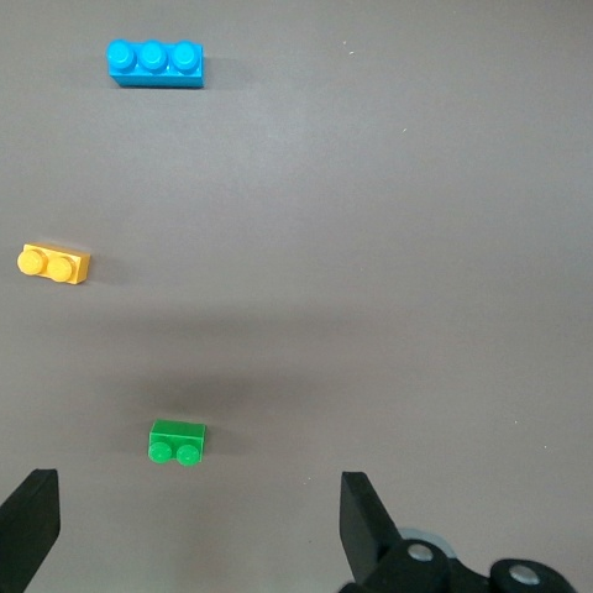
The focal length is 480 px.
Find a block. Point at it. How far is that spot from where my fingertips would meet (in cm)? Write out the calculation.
Where the fingertips would meet: pixel (202, 482), depth ~ 16.4 cm
Block: pixel (150, 62), depth ~ 47.0 cm
Ahead = object depth - fingertip depth = 47.0 - 16.4 = 30.6 cm
Right of the fingertips ~ -7.1 cm
Down from the fingertips ~ -29.9 cm
Straight-line distance = sqrt(ahead**2 + right**2 + down**2) = sqrt(30.6**2 + (-7.1)**2 + (-29.9)**2) = 43.4 cm
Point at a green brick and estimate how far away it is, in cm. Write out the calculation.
Location: (174, 439)
Edge pixels: (150, 440), (203, 445)
Apparent size = sqrt((203 - 150)**2 + (445 - 440)**2) = 53 px
Real size ~ 6.1 cm
Depth = focal length * real size / apparent size = 480 * 6.1 / 53 = 55.2 cm
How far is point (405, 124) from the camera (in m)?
0.526
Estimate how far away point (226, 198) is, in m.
0.541
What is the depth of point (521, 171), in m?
0.537
